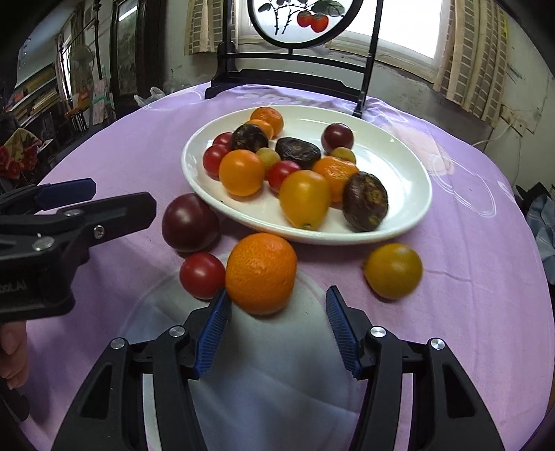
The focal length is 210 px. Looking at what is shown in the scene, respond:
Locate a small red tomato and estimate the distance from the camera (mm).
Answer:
(202, 275), 115 mm

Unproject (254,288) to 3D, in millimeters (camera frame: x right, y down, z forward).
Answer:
(-12, 25, 102)

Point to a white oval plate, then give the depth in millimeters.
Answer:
(409, 208), 160 millimeters

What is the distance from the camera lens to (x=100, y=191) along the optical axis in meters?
0.187

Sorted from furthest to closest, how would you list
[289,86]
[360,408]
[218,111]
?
[289,86] → [218,111] → [360,408]

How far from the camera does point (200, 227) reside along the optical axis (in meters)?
0.130

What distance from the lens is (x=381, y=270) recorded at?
0.400ft

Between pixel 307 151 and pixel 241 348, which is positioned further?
pixel 307 151

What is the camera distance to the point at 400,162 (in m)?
0.214

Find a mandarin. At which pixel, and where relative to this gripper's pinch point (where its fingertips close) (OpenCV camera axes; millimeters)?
[261,273], offset (-9, -18, -27)

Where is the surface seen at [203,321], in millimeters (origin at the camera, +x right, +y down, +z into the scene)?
(-33, 37, 85)

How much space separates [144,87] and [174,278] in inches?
61.34

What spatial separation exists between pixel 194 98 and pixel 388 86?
2.810ft

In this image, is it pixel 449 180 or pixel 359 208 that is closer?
pixel 359 208

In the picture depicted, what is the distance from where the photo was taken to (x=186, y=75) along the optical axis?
1032mm

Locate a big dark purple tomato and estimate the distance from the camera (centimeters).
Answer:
(190, 222), 12.7 centimeters

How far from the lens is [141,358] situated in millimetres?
61

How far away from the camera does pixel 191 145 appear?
189 mm

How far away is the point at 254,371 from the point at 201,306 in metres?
0.052

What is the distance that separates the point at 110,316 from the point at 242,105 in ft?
1.222

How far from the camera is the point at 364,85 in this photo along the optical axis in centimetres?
31.9

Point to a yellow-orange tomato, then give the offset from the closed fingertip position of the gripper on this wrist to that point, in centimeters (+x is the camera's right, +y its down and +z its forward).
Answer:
[393, 271], offset (6.9, -1.5, -1.2)
